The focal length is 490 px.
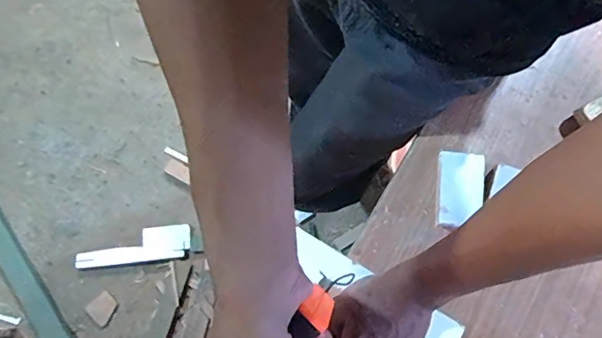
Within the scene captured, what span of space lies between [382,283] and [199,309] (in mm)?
823

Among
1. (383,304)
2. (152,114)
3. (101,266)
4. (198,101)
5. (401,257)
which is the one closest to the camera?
(198,101)

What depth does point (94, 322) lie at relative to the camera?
1.172 meters

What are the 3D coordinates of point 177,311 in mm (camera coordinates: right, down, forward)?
(-301, 346, 1192)

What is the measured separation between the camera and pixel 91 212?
4.054 feet

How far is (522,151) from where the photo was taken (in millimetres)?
551

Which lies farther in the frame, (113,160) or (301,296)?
(113,160)

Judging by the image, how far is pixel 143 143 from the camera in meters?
1.294

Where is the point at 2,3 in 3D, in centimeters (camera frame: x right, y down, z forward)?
(-82.1, -45.3, 134.7)

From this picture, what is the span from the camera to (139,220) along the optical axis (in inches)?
49.16

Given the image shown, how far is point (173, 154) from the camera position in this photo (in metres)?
1.257

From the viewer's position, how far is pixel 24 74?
131.2 centimetres

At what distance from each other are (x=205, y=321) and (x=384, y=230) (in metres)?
0.776

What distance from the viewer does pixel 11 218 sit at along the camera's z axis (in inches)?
47.22

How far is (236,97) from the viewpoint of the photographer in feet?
0.821

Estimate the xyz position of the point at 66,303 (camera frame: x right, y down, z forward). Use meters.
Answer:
(-0.561, 0.321, 1.172)

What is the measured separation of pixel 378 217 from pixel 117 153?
3.107 ft

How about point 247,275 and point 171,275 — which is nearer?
point 247,275

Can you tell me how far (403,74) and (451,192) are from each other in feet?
0.441

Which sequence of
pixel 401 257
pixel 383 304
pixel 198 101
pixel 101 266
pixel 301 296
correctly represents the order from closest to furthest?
pixel 198 101, pixel 301 296, pixel 383 304, pixel 401 257, pixel 101 266

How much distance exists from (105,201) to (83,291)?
0.741 feet

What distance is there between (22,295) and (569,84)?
1218 mm

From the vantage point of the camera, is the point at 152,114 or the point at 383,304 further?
the point at 152,114
